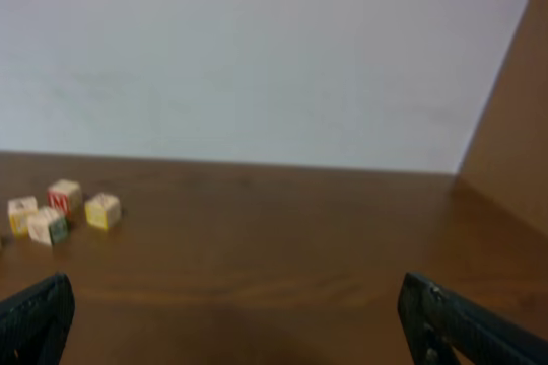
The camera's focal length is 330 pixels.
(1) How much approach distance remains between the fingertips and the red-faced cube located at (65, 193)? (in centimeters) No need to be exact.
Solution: 31 cm
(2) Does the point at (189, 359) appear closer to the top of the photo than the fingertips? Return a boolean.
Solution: False
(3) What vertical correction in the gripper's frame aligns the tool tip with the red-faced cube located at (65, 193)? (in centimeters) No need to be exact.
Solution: Down: 12 cm
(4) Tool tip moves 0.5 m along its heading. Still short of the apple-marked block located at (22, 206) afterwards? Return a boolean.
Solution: False
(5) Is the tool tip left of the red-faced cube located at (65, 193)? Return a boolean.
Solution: False
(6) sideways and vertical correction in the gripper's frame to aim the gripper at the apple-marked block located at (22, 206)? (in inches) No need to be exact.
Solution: Left: 10 in and down: 5 in
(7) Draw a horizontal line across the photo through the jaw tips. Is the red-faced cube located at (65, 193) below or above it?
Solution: Above
